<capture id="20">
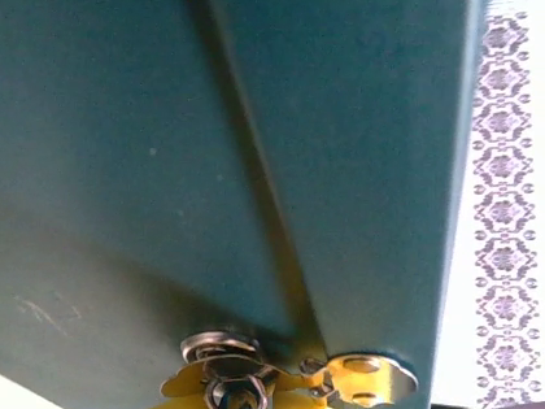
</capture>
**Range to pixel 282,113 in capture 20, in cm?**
4.4 cm, roughly.

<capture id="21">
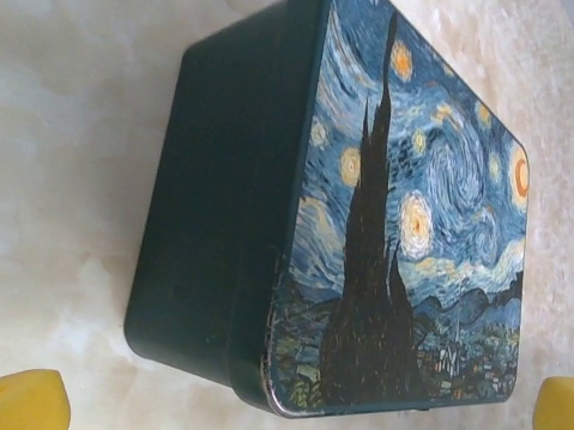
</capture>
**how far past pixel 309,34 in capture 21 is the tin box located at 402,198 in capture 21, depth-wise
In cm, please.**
It's 2.6 cm deeper.

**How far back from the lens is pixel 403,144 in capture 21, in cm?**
15.5 cm.

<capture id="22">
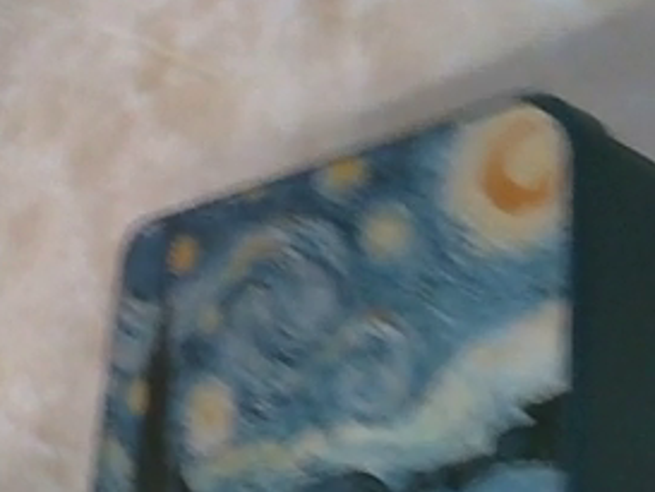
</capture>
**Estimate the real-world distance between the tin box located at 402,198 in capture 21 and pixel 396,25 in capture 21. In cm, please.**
They're about 5.6 cm apart.

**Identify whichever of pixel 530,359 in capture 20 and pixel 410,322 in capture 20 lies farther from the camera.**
Pixel 530,359 in capture 20, it's more distant.

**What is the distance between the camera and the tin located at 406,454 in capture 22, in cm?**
Approximately 21.1 cm.

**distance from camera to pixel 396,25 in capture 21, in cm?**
That's 15.4 cm.

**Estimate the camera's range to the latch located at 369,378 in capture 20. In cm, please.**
Approximately 7.8 cm.

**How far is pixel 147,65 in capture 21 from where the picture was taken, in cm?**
I'd estimate 17.4 cm.

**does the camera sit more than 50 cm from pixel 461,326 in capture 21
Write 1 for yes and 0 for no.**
0

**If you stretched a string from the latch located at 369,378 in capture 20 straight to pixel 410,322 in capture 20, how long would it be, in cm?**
Around 1.5 cm, point to point.

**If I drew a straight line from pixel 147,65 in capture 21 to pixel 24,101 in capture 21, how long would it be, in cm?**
My estimate is 4.6 cm.

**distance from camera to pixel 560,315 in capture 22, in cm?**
Roughly 19.3 cm from the viewpoint.

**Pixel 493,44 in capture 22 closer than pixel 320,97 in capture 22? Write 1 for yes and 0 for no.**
1

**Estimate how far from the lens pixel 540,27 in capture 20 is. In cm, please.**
71.2 cm from the camera.

